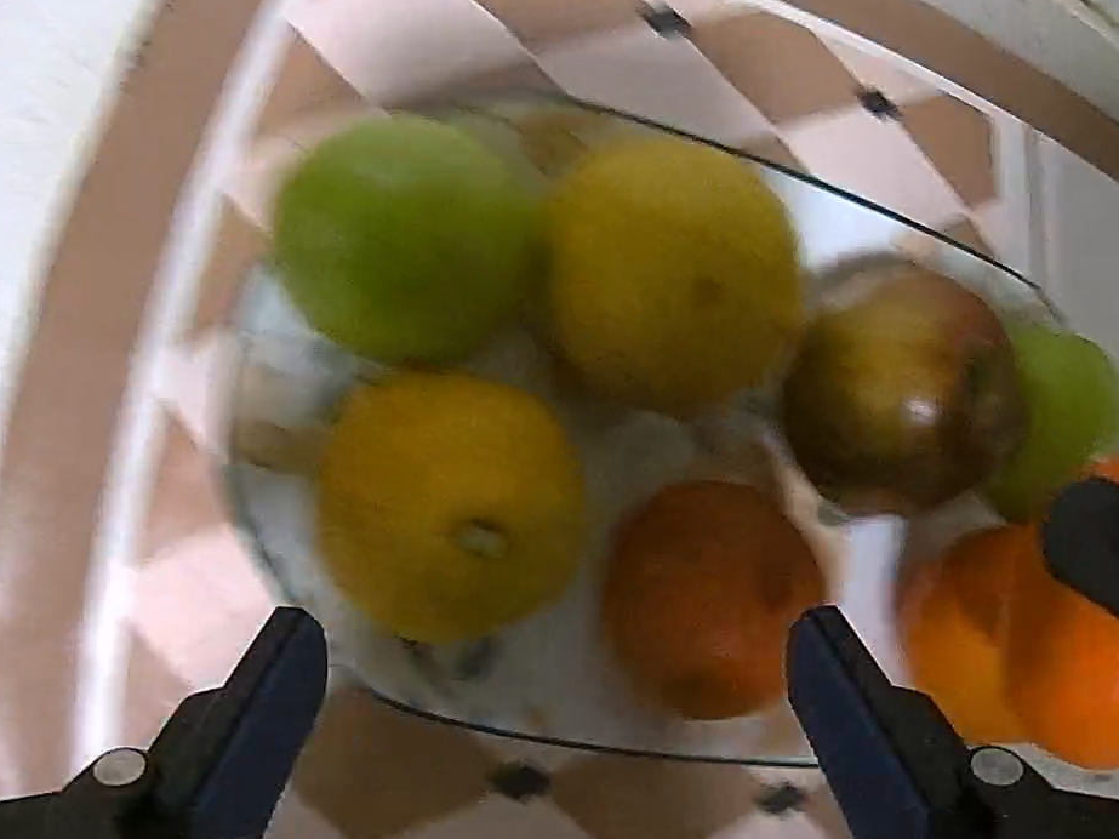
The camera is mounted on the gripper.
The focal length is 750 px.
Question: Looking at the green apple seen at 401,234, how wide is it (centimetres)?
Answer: 5 cm

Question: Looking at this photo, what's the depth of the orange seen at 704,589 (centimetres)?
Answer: 15 cm

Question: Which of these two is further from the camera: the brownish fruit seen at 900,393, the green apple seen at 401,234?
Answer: the brownish fruit

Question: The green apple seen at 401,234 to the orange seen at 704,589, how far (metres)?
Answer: 0.10 m

